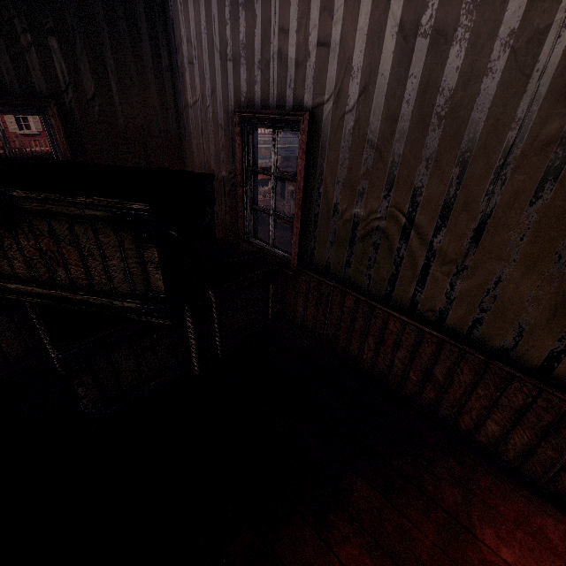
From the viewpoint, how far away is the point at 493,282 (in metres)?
1.88

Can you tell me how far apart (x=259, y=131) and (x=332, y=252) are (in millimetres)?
22151

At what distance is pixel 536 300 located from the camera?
1.75 meters

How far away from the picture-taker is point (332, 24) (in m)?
2.07

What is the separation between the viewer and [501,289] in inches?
73.2

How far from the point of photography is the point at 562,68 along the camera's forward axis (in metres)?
1.38

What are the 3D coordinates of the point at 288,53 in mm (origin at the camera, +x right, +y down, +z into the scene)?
(49, -1947, 2400)

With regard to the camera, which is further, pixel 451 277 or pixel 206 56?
pixel 206 56

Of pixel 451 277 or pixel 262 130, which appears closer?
pixel 451 277

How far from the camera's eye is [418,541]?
1.78 metres

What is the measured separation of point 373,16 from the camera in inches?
73.5

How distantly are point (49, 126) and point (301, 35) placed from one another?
2.81 m

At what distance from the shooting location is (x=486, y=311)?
6.45 ft

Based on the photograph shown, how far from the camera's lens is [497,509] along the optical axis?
6.40ft

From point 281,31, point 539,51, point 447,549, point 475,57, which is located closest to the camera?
point 539,51

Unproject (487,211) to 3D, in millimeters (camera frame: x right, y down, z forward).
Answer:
(1284, -447, 1775)

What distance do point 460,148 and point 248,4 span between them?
2.29 metres

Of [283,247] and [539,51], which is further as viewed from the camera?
[283,247]

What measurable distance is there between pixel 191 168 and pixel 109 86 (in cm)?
125

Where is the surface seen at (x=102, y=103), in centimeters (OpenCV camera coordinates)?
(-210, -209, 329)

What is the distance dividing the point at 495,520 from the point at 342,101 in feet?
10.4

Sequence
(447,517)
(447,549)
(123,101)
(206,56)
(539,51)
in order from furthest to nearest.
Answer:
(123,101), (206,56), (447,517), (447,549), (539,51)

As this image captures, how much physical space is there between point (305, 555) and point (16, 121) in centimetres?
2117
